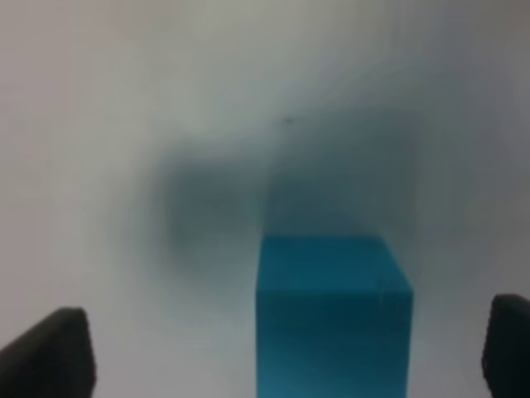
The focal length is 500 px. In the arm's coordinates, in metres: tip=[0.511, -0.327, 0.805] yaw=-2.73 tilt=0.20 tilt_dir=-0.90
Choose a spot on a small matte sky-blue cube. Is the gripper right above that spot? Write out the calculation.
Small matte sky-blue cube: pixel (332, 315)
Spot straight below the gripper: (277, 311)
Offset right in the picture ≈ 0.014 m
Offset up in the picture ≈ -0.002 m
Picture right, in the arm's axes = (cos(yaw), sin(yaw)) = (cos(-2.73), sin(-2.73)) = (-0.916, -0.400)
Picture up, in the arm's axes = (-sin(yaw), cos(yaw)) = (0.400, -0.916)
Move = offset right × picture right + offset up × picture up = 0.014 × (-0.916, -0.400) + (-0.002) × (0.400, -0.916) = (-0.014, -0.004) m
Target = tip + move = (0.511, -0.327) + (-0.014, -0.004) = (0.497, -0.331) m
Distance to move = √((-0.014)² + (-0.004)²) = 0.015 m
Lined up (within 0.02 m)? 0.015 < 0.02, so yes
